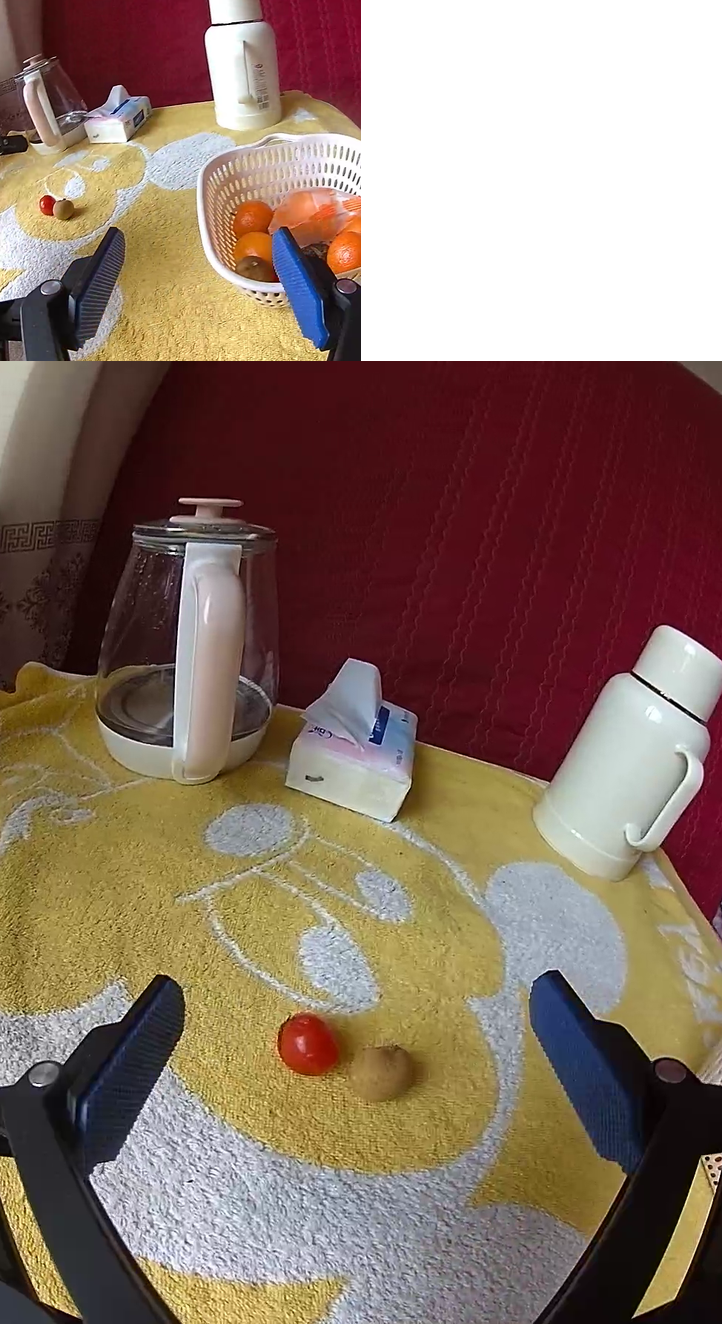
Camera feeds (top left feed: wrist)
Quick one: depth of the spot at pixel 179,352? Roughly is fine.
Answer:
17 cm
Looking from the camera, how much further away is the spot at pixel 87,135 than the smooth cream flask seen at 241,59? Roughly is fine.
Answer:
21 cm
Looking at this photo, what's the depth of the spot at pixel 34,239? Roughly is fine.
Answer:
32 cm
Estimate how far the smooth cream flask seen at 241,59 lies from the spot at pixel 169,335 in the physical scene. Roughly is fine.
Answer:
36 cm
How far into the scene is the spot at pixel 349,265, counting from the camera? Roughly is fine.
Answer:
15 cm
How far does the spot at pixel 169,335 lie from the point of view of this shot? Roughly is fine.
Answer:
19 cm
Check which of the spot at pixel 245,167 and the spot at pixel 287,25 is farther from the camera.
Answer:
the spot at pixel 287,25
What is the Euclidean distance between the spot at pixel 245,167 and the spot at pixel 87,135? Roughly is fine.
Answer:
42 cm
